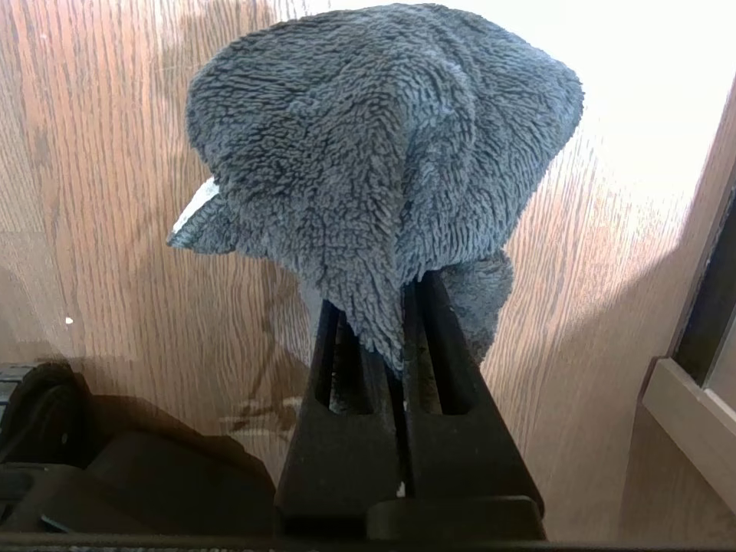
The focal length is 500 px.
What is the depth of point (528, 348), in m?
0.564
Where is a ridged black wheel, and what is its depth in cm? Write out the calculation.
Location: (17, 393)
Opposite edges: (7, 364), (11, 447)
Span in the image = √((11 − 7)² + (447 − 364)²) = 83 px
Actual span ≈ 8.0 cm
Distance = focal length × actual span ÷ span in the image = 500 × 8.0 ÷ 83 = 48.2 cm
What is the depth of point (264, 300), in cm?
51.7
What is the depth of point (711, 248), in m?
0.540
